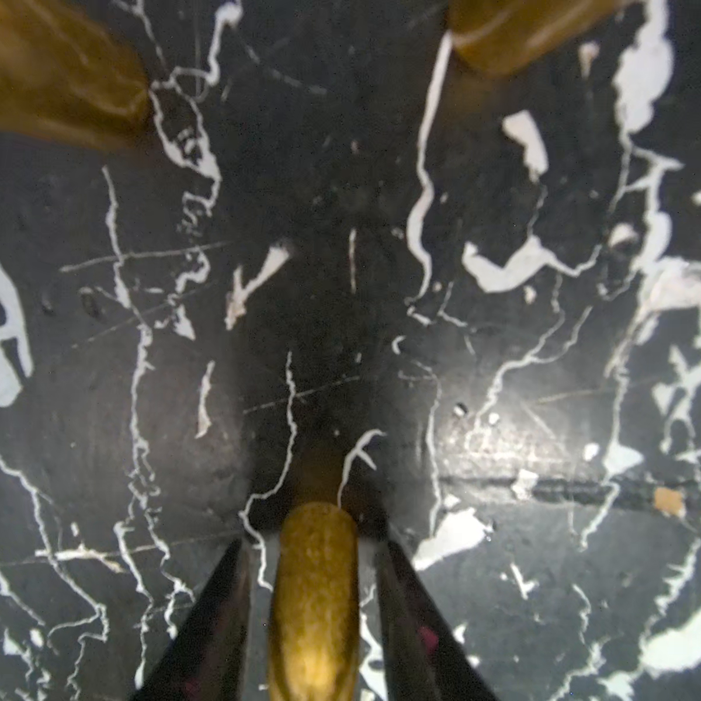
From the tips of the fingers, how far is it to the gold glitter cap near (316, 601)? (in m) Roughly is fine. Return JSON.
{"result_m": 0.02}
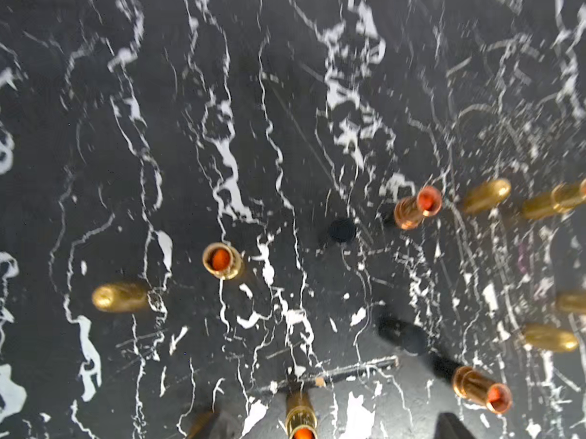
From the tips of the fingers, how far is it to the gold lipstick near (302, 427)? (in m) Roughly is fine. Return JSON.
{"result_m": 0.11}
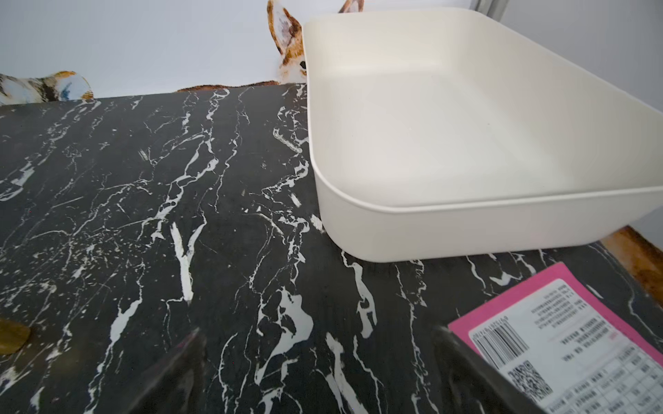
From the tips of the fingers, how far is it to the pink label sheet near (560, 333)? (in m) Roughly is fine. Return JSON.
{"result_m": 0.17}
